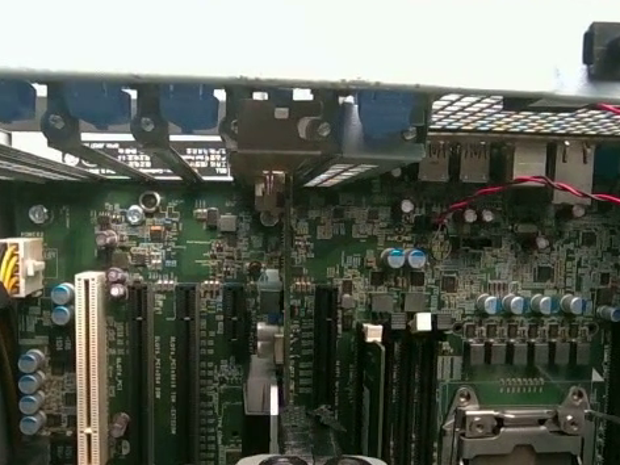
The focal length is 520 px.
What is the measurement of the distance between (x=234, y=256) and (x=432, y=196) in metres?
0.09

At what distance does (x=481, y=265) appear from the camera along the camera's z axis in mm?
243

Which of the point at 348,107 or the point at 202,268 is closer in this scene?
the point at 348,107

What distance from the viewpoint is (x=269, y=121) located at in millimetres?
120

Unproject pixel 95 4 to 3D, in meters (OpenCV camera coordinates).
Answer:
(-0.032, -0.034, 0.077)

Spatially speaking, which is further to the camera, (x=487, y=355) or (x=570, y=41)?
(x=487, y=355)

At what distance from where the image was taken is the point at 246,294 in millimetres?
230

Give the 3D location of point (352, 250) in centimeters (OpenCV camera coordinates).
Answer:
(1.9, 0.8, 23.5)

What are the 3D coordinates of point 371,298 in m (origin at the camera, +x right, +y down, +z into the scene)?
(0.027, 0.030, 0.234)

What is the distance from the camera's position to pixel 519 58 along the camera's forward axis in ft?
0.28

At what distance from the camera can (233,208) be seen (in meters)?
0.23

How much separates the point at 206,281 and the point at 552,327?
16.3cm

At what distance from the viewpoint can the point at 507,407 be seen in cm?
24.5

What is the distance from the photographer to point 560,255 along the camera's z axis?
0.25 m

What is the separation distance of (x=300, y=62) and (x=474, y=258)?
0.18 m

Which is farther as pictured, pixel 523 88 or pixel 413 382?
pixel 413 382

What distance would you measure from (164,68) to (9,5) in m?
0.02

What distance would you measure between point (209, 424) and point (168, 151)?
14.8 centimetres

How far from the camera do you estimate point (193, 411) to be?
0.741 ft

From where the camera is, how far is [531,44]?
8.6cm

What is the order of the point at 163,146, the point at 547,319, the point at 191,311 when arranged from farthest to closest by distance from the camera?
the point at 547,319, the point at 191,311, the point at 163,146

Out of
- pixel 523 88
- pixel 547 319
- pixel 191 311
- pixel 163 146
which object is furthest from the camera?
pixel 547 319

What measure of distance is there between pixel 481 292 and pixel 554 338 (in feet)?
0.14
